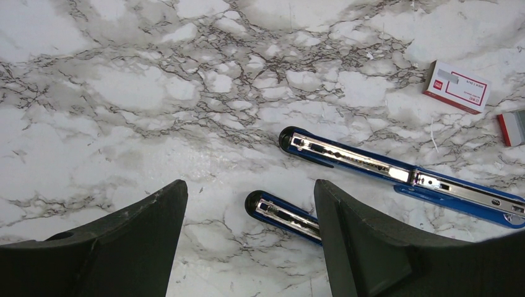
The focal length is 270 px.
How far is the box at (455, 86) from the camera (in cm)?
30.4
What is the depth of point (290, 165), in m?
0.289
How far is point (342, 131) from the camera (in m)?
0.296
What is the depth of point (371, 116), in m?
0.300
